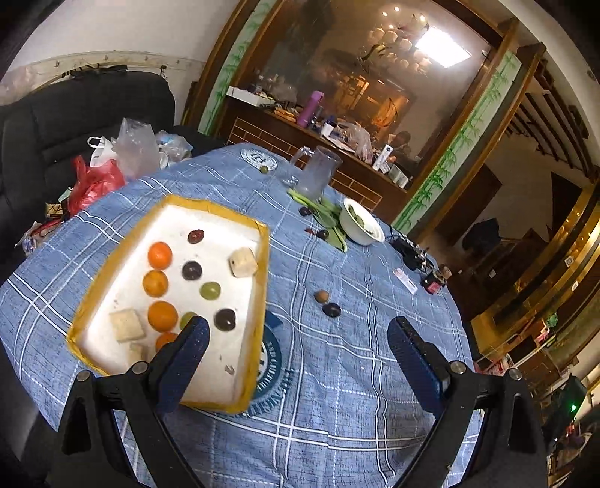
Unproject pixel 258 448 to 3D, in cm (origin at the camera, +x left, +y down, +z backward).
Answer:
(4.1, 20.1, -17.1)

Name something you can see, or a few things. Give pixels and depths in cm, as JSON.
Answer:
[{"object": "tray", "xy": [263, 263], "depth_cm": 32.9}]

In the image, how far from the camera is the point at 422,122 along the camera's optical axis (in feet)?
3.585

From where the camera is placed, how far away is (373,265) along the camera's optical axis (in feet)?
1.822

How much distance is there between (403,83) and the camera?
0.982 m

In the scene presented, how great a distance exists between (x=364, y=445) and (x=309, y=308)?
0.228m

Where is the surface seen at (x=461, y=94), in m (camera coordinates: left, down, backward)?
(-1.008, -0.982, -0.893)

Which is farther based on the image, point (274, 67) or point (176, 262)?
point (274, 67)

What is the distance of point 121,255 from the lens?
0.745 ft

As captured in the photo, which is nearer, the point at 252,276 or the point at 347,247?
the point at 252,276

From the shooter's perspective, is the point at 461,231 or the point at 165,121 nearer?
the point at 165,121

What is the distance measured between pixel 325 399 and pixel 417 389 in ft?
0.726

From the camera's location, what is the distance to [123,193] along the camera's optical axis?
308mm

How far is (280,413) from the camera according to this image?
0.216m

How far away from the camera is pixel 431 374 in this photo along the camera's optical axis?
6.4cm

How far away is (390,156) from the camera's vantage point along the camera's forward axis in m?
1.253

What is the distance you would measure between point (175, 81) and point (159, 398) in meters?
1.760

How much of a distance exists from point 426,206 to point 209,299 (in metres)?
1.500
